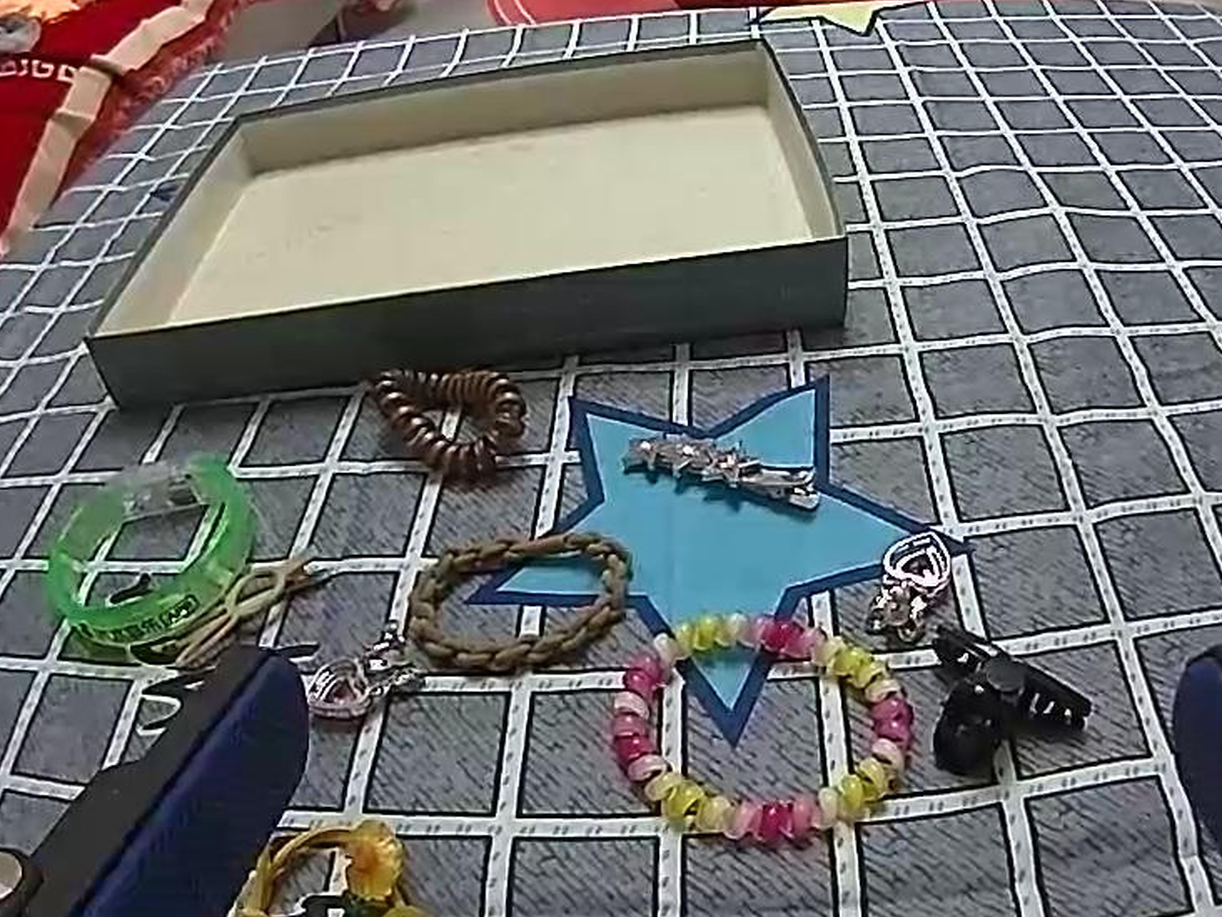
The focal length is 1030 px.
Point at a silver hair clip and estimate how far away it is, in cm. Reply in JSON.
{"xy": [656, 456], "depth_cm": 31.3}
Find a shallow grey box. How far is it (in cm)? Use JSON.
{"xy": [618, 199], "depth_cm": 45.1}
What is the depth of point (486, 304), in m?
0.345
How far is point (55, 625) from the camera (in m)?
0.270
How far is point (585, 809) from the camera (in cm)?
22.4
